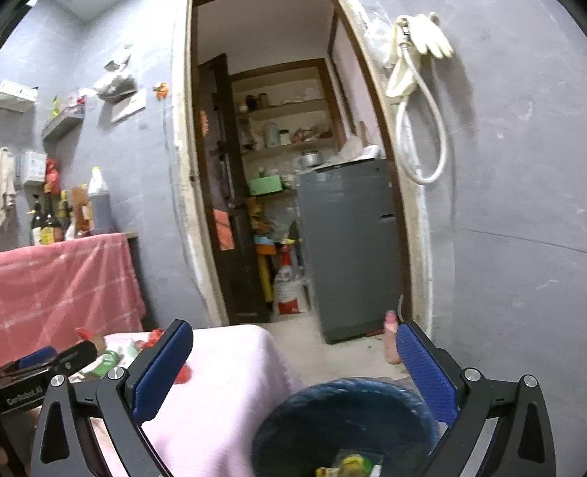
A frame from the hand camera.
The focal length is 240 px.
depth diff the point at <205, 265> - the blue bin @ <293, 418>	40.3 cm.
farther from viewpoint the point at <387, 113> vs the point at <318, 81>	The point at <318, 81>.
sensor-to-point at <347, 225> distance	106.6 cm.
